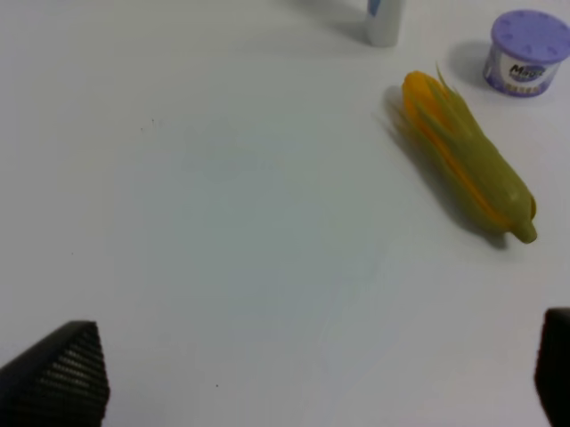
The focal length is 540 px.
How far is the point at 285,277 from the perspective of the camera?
1.340ft

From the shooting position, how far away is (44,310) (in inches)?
15.32

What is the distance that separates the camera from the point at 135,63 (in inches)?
22.21

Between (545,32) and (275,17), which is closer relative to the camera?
(545,32)

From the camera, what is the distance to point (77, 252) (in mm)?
421

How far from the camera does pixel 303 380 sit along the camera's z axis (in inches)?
14.18

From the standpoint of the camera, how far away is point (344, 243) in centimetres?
42.8

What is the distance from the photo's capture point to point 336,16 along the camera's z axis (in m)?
0.62

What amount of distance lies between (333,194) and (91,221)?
20.0 cm

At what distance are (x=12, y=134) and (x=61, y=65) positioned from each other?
0.10m

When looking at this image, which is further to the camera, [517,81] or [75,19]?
[75,19]

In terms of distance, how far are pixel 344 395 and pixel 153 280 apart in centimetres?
16.2

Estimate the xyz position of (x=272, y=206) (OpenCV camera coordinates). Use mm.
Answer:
(-15, -8, 450)

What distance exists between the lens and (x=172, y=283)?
15.92 inches

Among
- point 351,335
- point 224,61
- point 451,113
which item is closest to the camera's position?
point 351,335

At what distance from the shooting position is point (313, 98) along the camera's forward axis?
53.4 centimetres

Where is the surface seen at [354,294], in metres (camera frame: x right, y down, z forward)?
(0.048, 0.058, 0.401)

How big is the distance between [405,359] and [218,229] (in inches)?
6.86

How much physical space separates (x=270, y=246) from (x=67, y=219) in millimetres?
167

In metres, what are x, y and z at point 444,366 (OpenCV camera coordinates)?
(0.105, 0.101, 0.368)

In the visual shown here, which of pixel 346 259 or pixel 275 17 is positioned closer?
pixel 346 259

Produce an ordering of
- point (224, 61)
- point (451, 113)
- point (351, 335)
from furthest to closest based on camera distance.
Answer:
1. point (224, 61)
2. point (451, 113)
3. point (351, 335)

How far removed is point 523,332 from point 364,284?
0.11 metres
